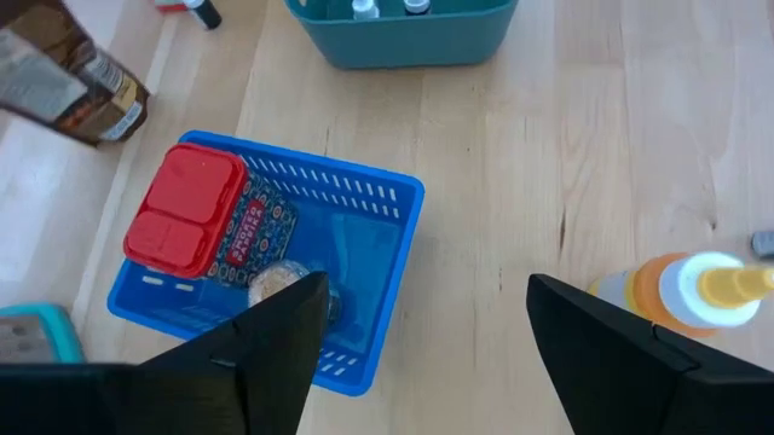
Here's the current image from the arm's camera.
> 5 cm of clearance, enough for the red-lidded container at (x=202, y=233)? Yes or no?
No.
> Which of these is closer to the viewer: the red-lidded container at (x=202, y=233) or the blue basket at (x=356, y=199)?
The red-lidded container.
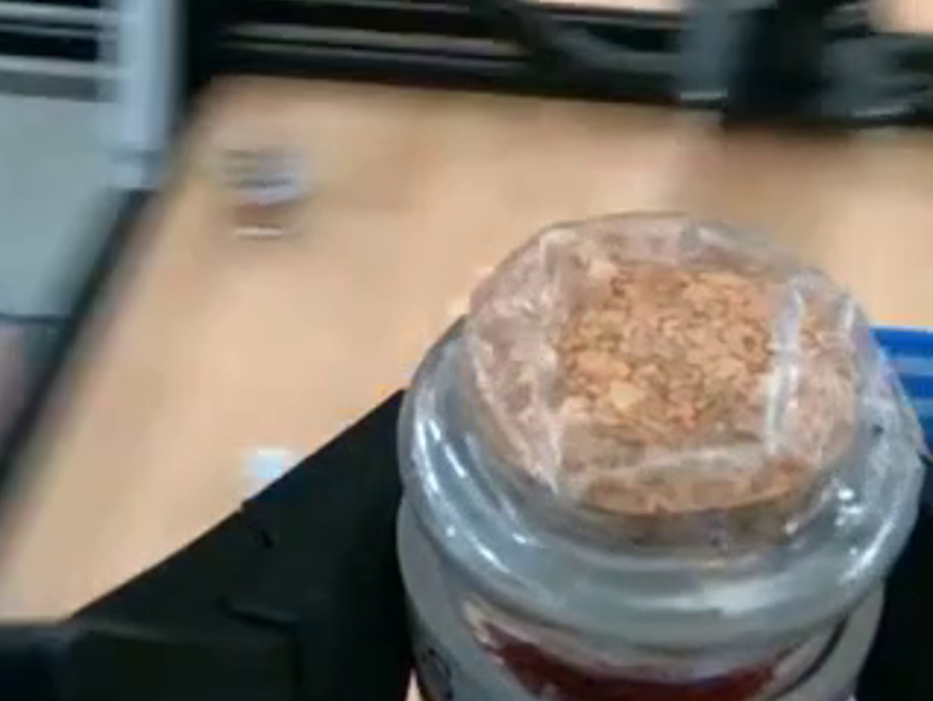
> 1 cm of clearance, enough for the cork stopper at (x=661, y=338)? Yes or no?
No.
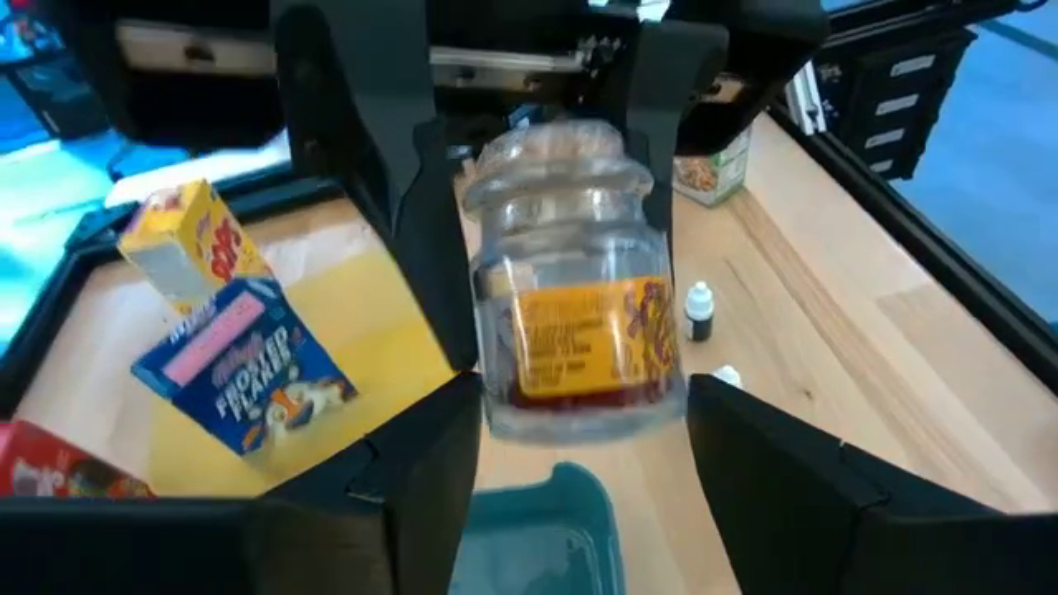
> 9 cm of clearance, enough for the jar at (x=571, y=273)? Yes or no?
Yes.
